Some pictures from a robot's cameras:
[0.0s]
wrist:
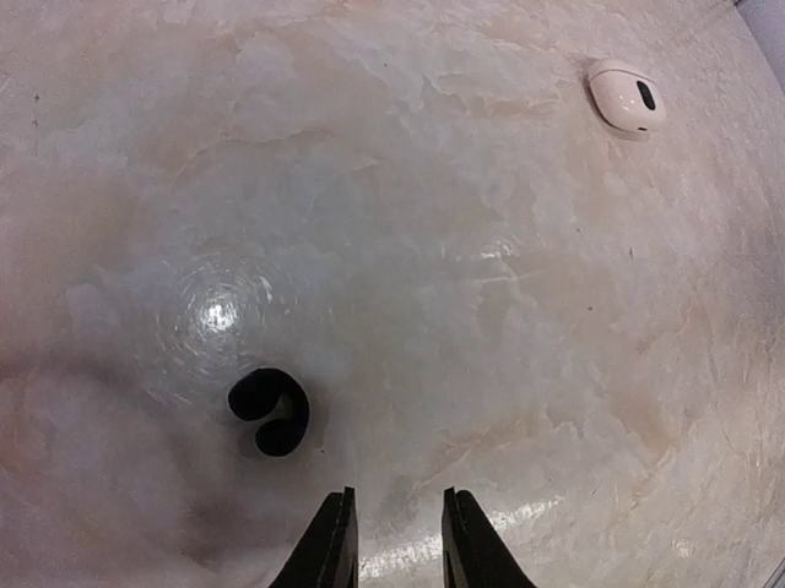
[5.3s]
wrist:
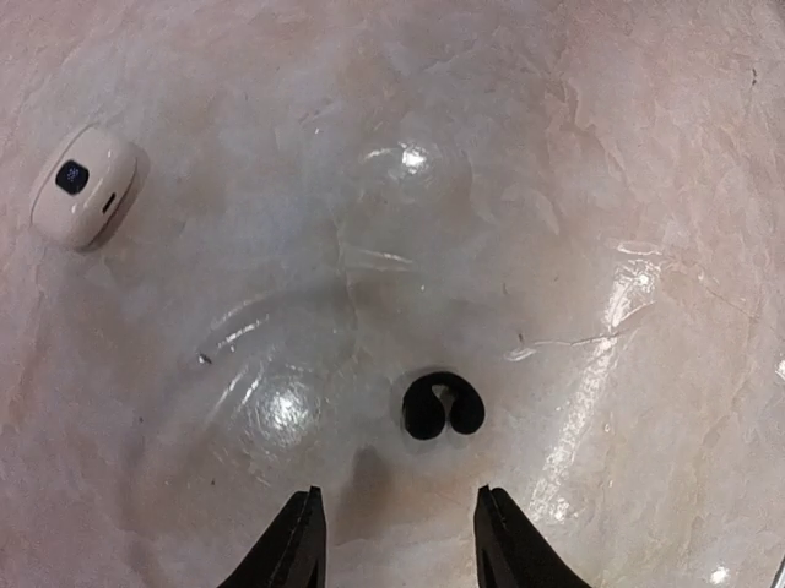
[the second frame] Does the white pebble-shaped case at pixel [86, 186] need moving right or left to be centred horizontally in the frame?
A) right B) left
A
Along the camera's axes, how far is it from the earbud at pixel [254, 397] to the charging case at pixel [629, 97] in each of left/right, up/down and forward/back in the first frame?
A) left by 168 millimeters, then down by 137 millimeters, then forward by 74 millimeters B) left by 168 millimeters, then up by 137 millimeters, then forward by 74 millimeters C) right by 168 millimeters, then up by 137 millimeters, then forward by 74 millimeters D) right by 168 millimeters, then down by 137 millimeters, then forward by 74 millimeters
C
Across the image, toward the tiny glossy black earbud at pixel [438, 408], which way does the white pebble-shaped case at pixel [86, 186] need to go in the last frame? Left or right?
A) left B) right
B
